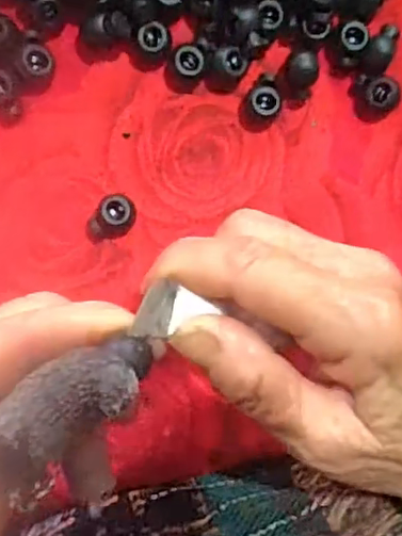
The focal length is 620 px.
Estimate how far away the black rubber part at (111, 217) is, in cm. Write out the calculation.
Endpoints: (88, 219), (135, 219)
True size ≈ 1.9 cm
Size in the image = 135 − 88 = 47 px
Distance = focal length × true size ÷ size in the image = 620 × 1.9 ÷ 47 = 25.1 cm
